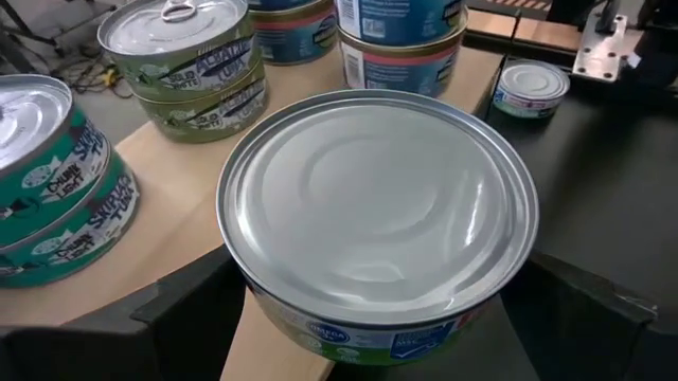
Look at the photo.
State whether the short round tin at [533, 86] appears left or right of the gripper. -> right
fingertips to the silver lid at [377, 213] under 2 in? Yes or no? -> yes
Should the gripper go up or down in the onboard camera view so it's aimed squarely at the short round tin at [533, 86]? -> up
